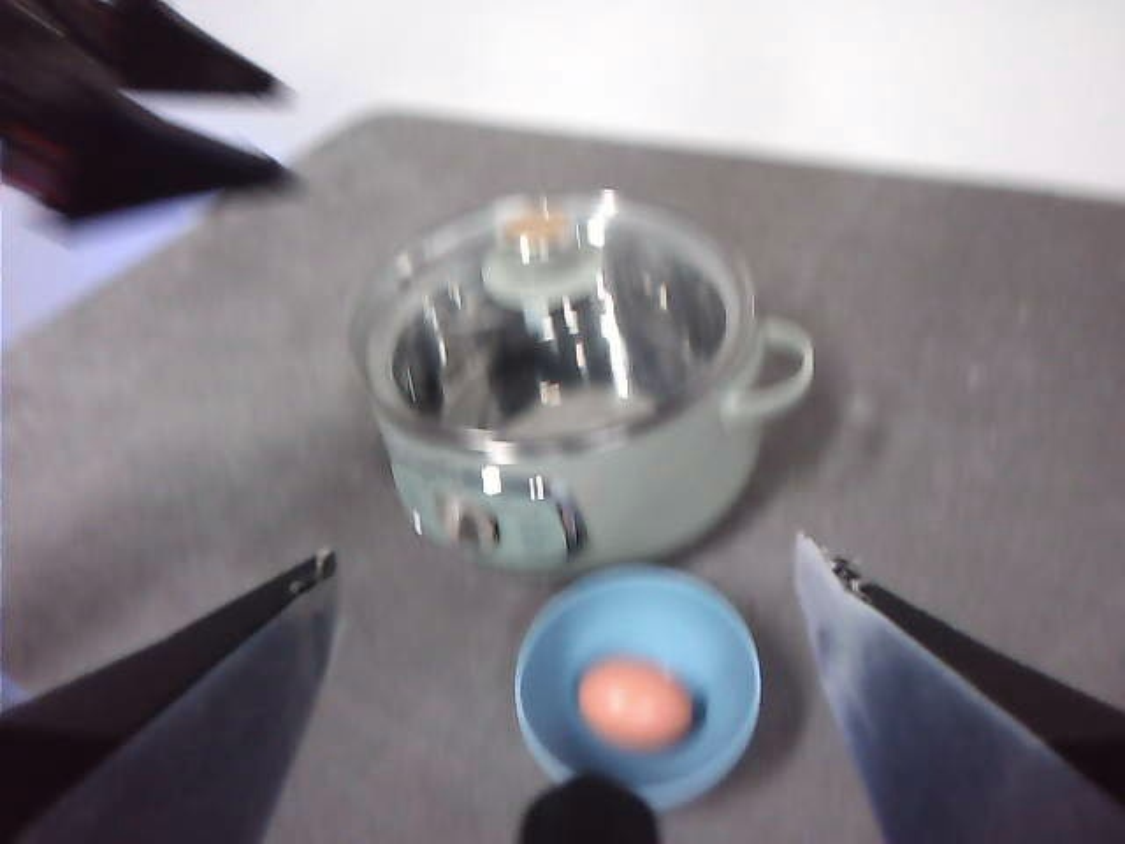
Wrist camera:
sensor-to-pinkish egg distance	397 millimeters
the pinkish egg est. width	59 millimeters
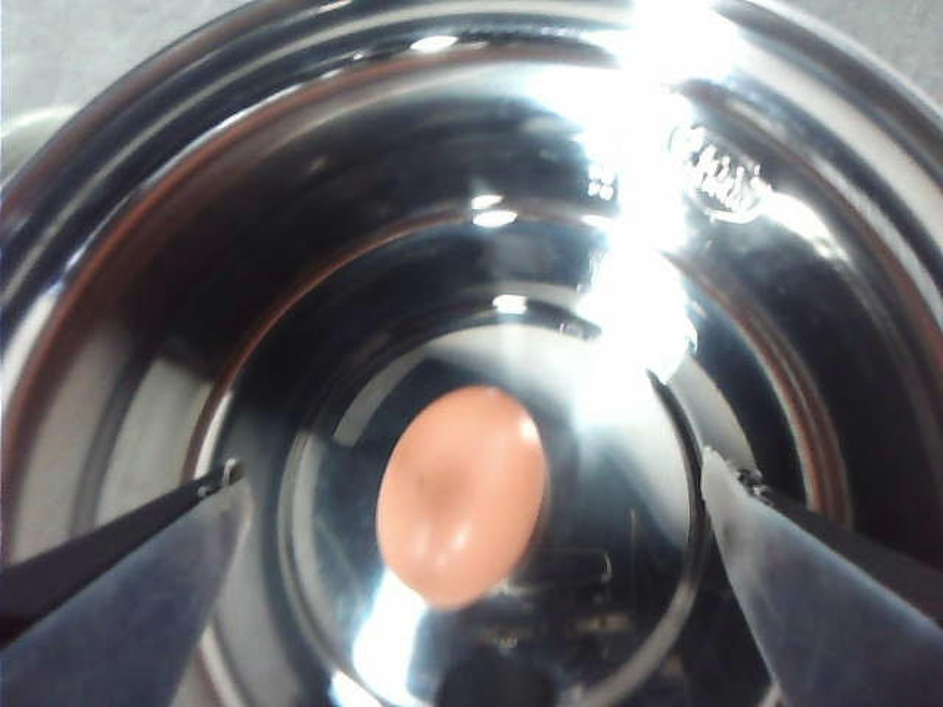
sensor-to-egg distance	172 millimeters
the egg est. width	43 millimeters
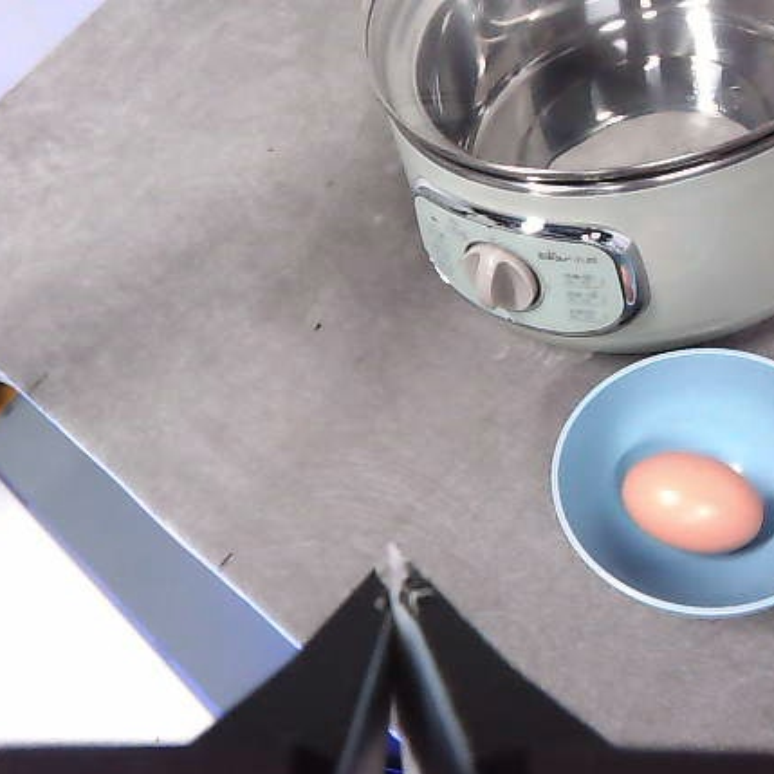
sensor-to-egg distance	349 millimeters
